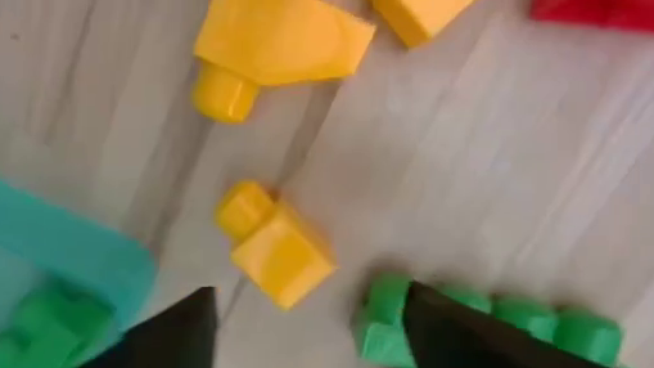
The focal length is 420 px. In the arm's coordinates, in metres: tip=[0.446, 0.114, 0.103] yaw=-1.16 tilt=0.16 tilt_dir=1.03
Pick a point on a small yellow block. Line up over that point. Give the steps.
Small yellow block: pixel (276, 250)
Where the gripper would land: (312, 234)
Error right in the image ≈ -0.014 m
Error up in the image ≈ -0.006 m
Image right, in the arm's axes = (cos(yaw), sin(yaw)) = (cos(-1.16), sin(-1.16)) = (0.399, -0.917)
Image up, in the arm's axes = (-sin(yaw), cos(yaw)) = (0.917, 0.399)
Move = error right × image right + error up × image up = -0.014 × (0.399, -0.917) + (-0.006) × (0.917, 0.399) = (-0.011, 0.010) m
Goal = tip + move = (0.446, 0.114) + (-0.011, 0.010) = (0.435, 0.124) m
Length of the move = √((-0.011)² + 0.010²) = 0.015 m
Lined up to begin with (within 0.02 m)? 0.015 < 0.02, so yes
